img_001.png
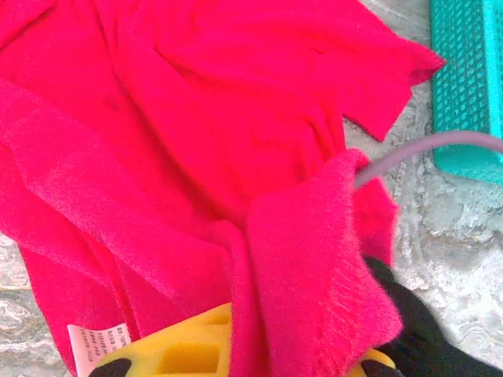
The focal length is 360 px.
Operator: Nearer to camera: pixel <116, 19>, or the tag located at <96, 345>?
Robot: the tag located at <96, 345>
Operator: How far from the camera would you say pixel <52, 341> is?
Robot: 27.1 cm
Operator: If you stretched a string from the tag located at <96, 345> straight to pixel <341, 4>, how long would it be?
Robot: 43.0 cm
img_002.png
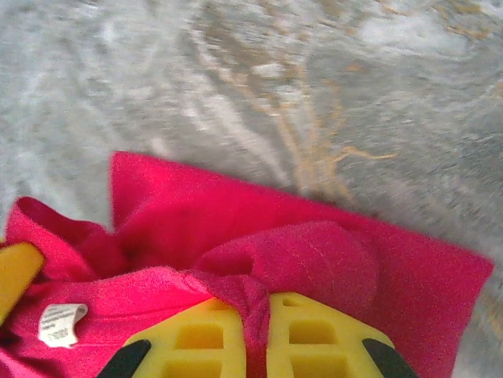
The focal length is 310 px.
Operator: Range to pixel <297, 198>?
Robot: 14.4 cm
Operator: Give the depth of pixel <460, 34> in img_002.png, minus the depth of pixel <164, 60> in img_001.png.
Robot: -23.1 cm
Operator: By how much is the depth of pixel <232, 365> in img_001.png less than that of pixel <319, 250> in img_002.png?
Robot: 3.7 cm
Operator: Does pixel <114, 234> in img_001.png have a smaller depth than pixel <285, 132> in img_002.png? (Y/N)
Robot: N
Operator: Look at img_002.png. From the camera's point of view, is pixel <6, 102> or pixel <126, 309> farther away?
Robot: pixel <6, 102>
